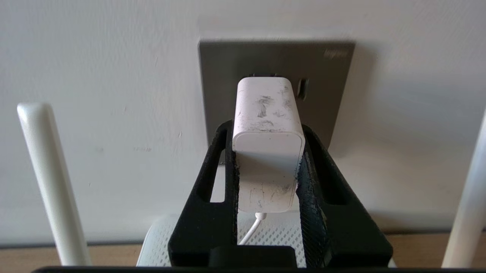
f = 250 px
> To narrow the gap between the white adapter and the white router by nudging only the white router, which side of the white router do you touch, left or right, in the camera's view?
Left.
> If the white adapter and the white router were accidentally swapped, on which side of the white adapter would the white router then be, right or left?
Right.
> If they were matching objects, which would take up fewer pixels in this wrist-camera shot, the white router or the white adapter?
The white router.
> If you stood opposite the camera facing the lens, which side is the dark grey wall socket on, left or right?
Left.
